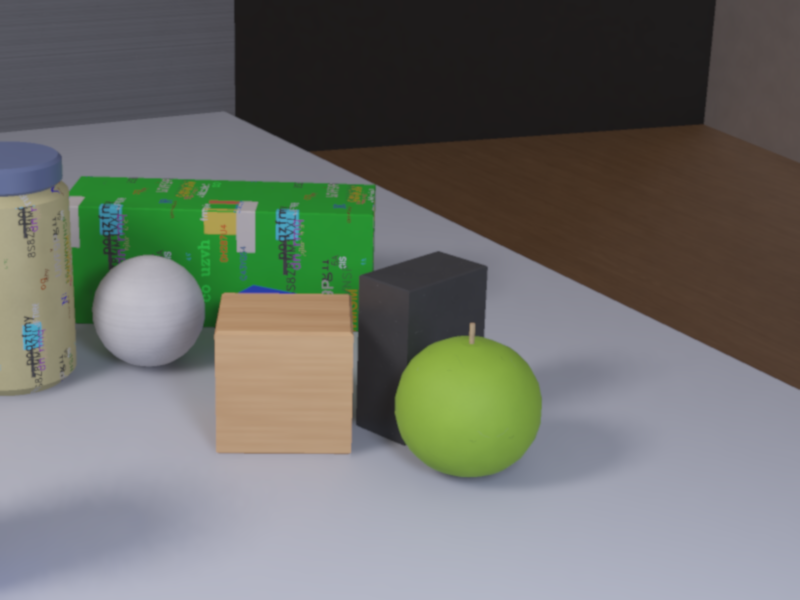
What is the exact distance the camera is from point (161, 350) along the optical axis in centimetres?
85.2

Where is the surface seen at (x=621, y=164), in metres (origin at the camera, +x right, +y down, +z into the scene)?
(0.588, -0.360, 4.001)

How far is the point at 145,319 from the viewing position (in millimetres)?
841

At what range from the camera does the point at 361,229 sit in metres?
0.917

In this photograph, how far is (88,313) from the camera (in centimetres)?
93.6

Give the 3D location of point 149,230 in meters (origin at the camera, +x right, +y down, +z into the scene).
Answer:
(-0.153, -0.042, 0.918)

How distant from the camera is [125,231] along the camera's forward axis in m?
0.918

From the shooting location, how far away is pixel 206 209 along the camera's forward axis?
91.5 cm

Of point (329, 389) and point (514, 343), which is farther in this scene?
point (514, 343)

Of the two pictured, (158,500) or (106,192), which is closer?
(158,500)

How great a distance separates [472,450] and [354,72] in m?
3.359

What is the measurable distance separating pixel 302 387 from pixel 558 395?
0.555 feet

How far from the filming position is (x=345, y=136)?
405.8 cm

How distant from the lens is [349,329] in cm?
75.5

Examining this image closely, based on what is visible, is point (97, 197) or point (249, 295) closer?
point (249, 295)

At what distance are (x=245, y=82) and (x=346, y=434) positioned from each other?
321.8cm

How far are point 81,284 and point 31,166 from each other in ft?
0.485
